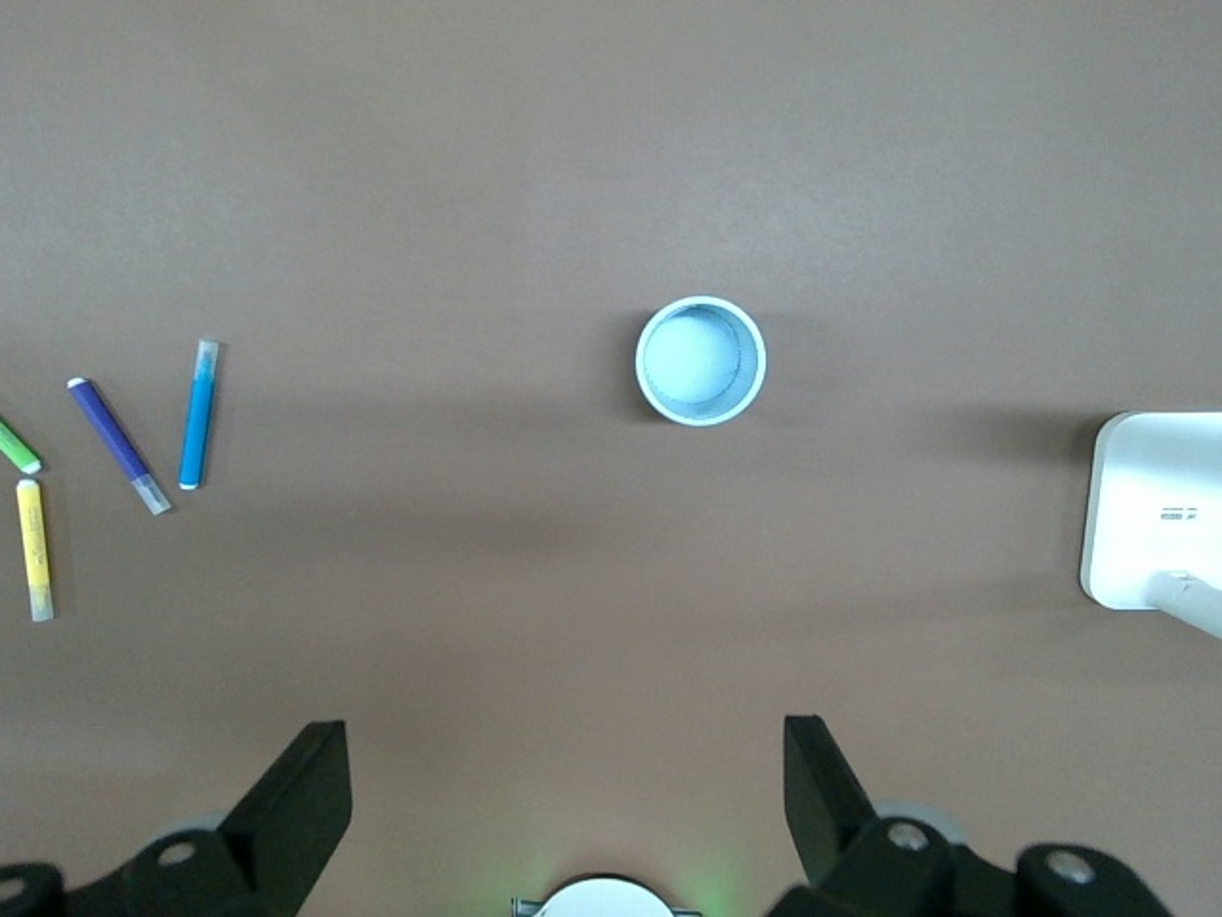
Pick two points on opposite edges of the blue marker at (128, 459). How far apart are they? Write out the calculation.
True size: about 13.0 cm
Endpoints: (76, 379), (161, 510)
Apparent size = sqrt((161 - 76)^2 + (510 - 379)^2) = 156 px
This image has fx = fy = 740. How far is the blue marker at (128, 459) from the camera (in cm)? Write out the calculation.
Depth = focal length * true size / apparent size = 740 * 13.0 / 156 = 61.7 cm
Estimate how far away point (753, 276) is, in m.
0.593
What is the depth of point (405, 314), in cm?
60.9
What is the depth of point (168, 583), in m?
0.667
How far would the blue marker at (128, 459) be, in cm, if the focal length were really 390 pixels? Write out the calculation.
Depth = focal length * true size / apparent size = 390 * 13.0 / 156 = 32.5 cm
